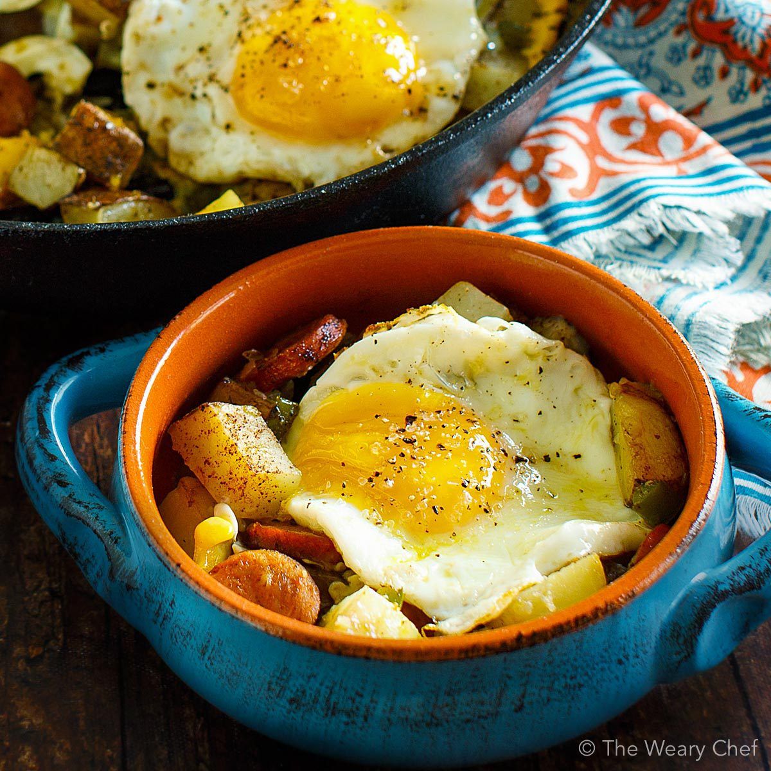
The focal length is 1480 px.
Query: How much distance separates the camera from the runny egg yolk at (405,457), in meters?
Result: 0.316 m.
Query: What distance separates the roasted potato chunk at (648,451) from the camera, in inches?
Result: 12.3 in.
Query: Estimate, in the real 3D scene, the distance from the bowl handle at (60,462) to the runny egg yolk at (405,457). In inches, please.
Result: 2.9 in.
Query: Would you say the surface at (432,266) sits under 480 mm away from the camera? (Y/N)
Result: Y.
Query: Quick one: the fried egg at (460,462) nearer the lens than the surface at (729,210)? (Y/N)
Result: Y.
